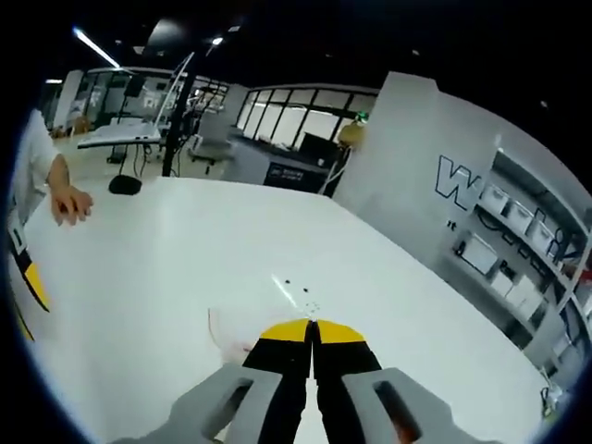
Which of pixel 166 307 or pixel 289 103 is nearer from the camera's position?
pixel 166 307

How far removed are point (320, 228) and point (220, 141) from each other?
2500 millimetres

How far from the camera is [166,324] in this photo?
16.0 cm

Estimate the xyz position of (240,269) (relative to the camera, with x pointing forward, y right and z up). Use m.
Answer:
(0.301, -0.107, -0.067)

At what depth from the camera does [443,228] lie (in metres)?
1.55

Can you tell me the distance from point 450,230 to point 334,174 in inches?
62.12

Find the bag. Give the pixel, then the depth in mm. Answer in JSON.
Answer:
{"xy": [231, 338], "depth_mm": 189}

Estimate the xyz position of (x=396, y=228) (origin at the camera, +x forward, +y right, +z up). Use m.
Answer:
(1.921, 0.959, -0.005)

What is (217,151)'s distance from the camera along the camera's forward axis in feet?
7.71

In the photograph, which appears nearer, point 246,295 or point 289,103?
point 246,295

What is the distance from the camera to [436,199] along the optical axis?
63.36 inches

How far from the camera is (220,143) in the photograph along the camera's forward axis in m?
2.33

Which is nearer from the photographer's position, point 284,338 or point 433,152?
point 284,338

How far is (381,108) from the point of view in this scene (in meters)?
2.06

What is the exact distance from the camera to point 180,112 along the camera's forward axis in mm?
465

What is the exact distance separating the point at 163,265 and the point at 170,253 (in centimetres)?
3.2

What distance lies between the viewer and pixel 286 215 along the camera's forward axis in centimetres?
57.9

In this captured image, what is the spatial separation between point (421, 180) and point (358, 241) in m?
1.60
